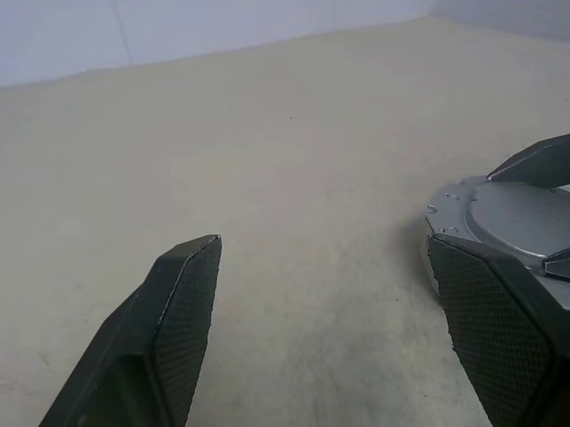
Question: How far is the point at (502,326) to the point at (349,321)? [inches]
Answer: 4 in or so.

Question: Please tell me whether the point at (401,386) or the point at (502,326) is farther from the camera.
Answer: That's the point at (401,386).

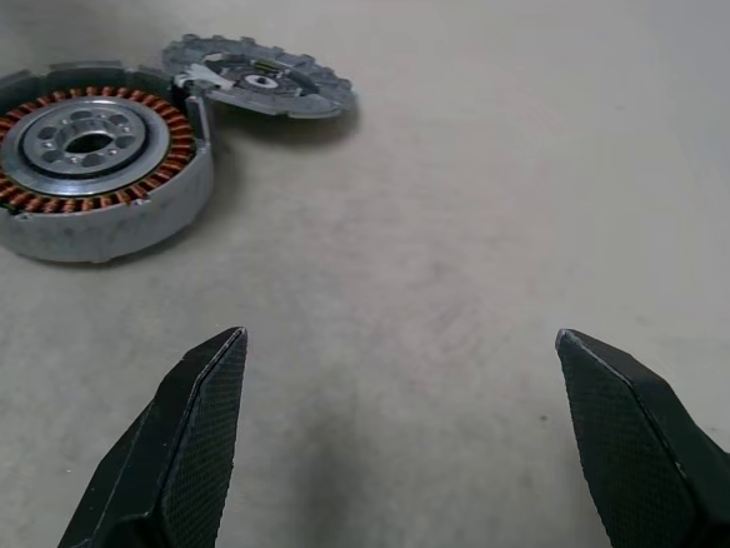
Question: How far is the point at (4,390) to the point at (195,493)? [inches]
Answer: 4 in or so.

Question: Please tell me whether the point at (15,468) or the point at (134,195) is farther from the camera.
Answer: That's the point at (134,195).

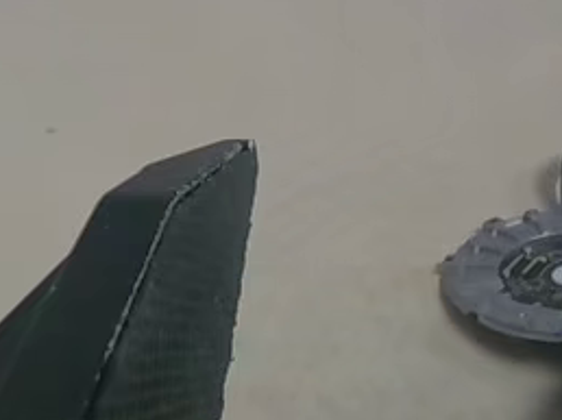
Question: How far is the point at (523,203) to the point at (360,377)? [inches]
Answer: 5 in or so.

